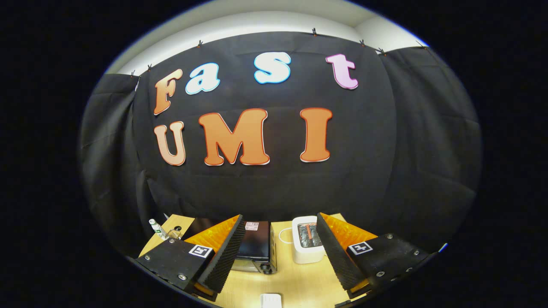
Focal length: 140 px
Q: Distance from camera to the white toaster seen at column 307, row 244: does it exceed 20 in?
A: No
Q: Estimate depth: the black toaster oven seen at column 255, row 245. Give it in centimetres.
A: 33.8 cm, roughly.
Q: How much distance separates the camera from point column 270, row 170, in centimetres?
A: It's roughly 69.9 cm from the lens.
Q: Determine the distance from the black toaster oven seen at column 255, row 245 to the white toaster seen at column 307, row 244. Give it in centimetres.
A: The distance is about 16.7 cm.
